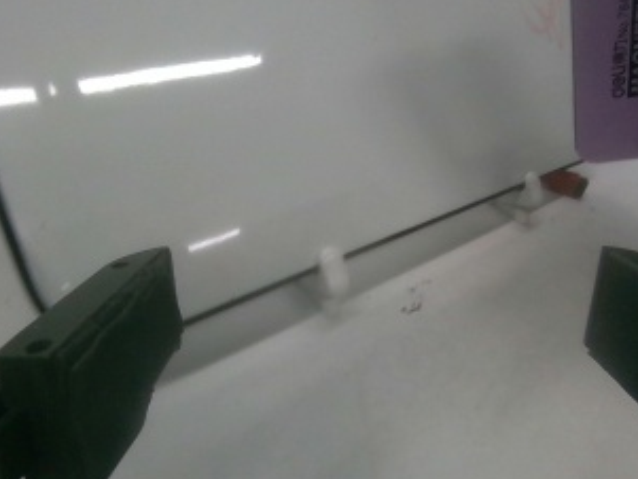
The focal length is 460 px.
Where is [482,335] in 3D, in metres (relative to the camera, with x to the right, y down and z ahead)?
(0.085, 0.050, 0.235)

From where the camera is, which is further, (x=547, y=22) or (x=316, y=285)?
(x=547, y=22)

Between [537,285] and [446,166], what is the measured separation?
9.1cm

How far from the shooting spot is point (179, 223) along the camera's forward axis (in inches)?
7.18

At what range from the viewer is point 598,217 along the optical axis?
1.114ft

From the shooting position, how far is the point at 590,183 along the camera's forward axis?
380mm

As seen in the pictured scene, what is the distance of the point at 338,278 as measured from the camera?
215 mm

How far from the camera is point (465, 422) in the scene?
196 mm

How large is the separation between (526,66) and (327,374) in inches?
9.91

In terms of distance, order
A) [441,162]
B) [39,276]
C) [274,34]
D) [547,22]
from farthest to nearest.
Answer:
[547,22] > [441,162] > [274,34] > [39,276]

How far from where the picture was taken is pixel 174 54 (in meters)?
0.183

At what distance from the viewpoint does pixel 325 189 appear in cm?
21.8

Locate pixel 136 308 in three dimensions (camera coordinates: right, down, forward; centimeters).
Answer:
(-3.0, 1.1, 7.8)

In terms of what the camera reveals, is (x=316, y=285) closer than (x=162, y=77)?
No

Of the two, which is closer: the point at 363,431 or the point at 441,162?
the point at 363,431

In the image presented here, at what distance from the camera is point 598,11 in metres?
0.184

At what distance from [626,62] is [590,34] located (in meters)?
0.019

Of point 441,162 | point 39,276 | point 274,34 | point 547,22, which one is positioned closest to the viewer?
point 39,276

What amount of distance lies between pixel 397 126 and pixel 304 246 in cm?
8.6

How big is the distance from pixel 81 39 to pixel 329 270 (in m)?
0.133

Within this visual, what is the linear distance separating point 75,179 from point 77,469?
12.5cm

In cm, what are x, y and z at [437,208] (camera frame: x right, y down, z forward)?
(6.7, -1.7, 25.9)

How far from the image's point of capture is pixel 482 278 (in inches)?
10.54
